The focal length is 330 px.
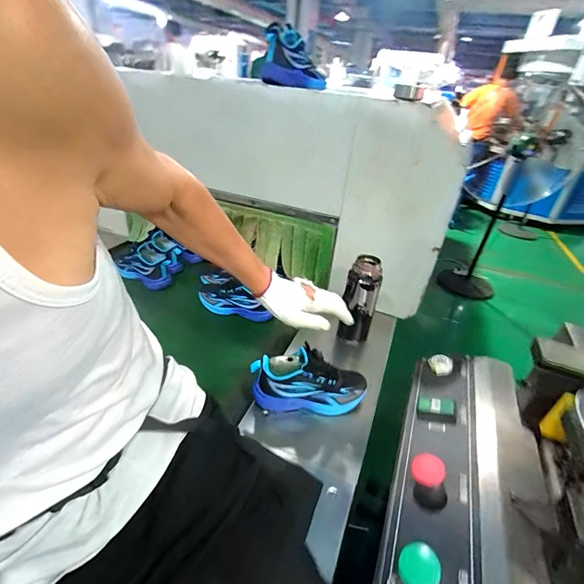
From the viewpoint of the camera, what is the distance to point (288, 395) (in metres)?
0.651

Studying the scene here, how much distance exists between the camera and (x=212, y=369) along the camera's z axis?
789 mm

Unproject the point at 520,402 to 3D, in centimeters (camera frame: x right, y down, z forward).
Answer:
(35.5, 17.2, 50.9)

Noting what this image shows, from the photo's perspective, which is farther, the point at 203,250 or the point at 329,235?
the point at 329,235

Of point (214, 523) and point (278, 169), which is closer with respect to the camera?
point (214, 523)

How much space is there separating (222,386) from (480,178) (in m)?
2.191

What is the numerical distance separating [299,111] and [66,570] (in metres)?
0.937

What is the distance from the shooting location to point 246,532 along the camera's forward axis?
0.391m

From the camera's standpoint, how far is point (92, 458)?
324 millimetres

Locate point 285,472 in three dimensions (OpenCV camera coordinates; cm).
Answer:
(-1.0, 30.4, 55.3)

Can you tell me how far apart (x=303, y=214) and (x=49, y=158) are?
815mm

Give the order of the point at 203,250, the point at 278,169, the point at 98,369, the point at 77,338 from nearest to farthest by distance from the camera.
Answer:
the point at 77,338, the point at 98,369, the point at 203,250, the point at 278,169

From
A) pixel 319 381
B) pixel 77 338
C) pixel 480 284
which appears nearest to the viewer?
pixel 77 338

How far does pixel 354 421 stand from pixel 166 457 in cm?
43.9

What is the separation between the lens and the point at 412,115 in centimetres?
72.3

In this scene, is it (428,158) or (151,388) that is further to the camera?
(428,158)

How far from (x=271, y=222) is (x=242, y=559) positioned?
816 mm

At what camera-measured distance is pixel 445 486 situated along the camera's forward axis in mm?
413

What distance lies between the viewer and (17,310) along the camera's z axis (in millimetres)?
172

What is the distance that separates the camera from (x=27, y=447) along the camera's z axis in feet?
0.850

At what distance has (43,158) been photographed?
165 millimetres

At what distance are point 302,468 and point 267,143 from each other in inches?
31.74

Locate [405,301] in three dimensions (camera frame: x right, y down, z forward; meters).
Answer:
(0.324, 0.026, 0.933)
